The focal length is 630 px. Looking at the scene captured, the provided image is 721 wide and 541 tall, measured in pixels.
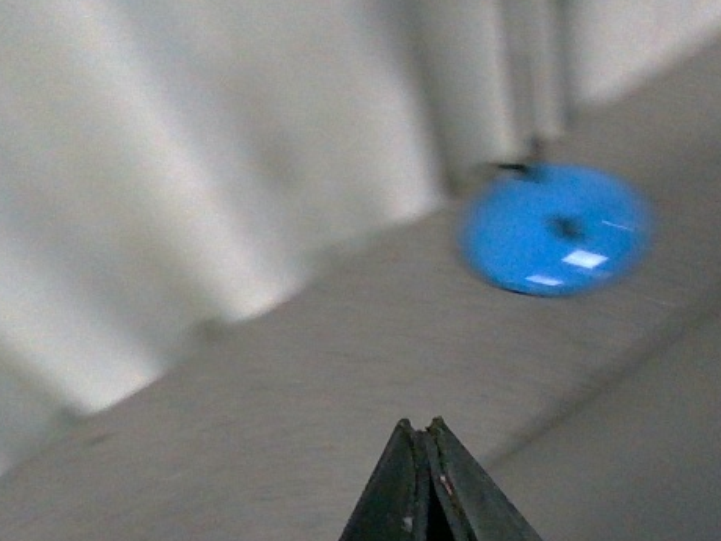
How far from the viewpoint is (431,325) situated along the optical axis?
0.474 m

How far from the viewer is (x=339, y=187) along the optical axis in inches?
21.15

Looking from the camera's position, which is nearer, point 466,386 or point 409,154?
point 466,386

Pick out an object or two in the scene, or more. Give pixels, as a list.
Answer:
- lid [701,458]

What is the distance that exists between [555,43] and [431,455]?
20.91 inches

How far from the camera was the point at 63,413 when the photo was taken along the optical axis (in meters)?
0.497

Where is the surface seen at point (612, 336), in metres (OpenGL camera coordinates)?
(0.170, -0.045, -0.421)

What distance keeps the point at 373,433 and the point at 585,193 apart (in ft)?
0.808

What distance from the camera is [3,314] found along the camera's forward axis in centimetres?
40.8

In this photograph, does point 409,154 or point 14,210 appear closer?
point 14,210

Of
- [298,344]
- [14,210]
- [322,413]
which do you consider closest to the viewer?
[14,210]

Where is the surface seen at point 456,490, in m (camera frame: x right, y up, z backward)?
(0.012, -0.028, -0.079)

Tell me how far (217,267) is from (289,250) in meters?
0.070

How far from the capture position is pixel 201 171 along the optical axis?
0.429 m

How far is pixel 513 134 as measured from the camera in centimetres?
56.9

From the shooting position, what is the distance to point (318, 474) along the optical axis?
0.412 m

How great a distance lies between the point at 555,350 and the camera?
1.397ft

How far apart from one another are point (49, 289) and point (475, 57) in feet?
1.215
